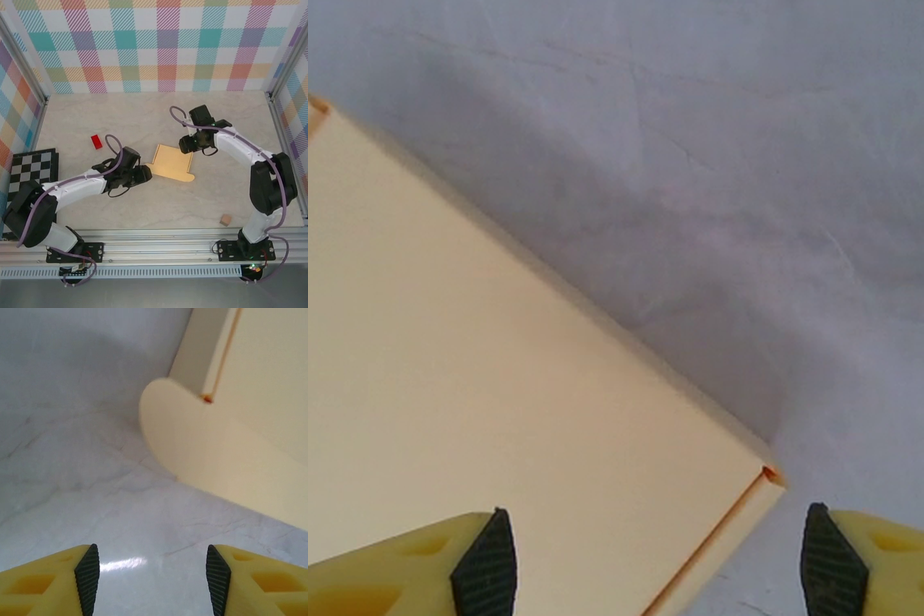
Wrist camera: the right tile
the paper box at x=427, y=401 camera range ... 0.155 m
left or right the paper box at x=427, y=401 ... Left
